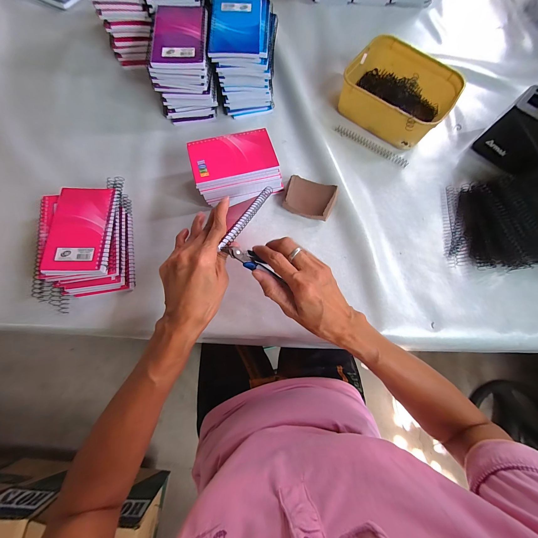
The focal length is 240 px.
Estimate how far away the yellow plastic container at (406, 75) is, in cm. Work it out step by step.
Opposite edges: (349, 63), (443, 120)
Physical span ≈ 21.3 cm
Apparent span = √((443 − 349)² + (120 − 63)²) = 110 px
Distance from the camera = focal length × physical span ÷ apparent span = 240 × 21.3 ÷ 110 = 46.5 cm
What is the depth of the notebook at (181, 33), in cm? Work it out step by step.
Opposite edges: (178, 6), (178, 68)
Physical span ≈ 10.0 cm
Apparent span = 68 − 6 = 62 px
Distance from the camera = focal length × physical span ÷ apparent span = 240 × 10.0 ÷ 62 = 38.7 cm
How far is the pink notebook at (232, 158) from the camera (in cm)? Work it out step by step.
Opposite edges: (191, 166), (272, 144)
Physical span ≈ 13.1 cm
Apparent span = √((272 − 191)² + (166 − 144)²) = 84 px
Distance from the camera = focal length × physical span ÷ apparent span = 240 × 13.1 ÷ 84 = 37.4 cm
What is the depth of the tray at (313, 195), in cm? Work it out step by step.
Opposite edges: (285, 190), (335, 203)
Physical span ≈ 9.0 cm
Apparent span = √((335 − 285)² + (203 − 190)²) = 52 px
Distance from the camera = focal length × physical span ÷ apparent span = 240 × 9.0 ÷ 52 = 41.5 cm
